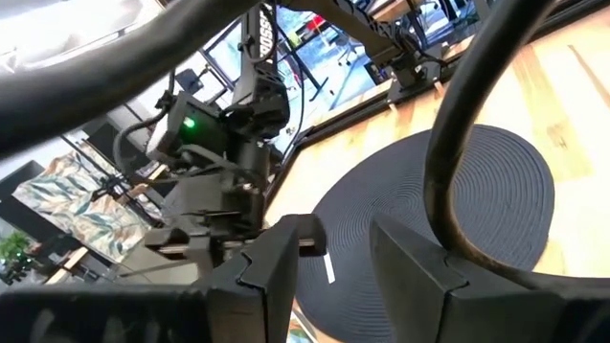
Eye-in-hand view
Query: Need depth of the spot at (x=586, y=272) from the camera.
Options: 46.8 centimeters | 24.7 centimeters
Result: 24.7 centimeters
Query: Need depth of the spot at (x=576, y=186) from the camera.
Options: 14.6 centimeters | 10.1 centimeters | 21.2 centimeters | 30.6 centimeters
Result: 30.6 centimeters
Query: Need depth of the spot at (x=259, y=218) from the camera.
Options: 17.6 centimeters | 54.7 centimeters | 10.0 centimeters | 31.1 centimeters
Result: 31.1 centimeters
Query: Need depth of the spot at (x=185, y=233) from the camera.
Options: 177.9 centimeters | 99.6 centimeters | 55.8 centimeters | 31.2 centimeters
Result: 31.2 centimeters
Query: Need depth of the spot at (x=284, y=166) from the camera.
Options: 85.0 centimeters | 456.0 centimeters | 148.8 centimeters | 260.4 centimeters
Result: 85.0 centimeters
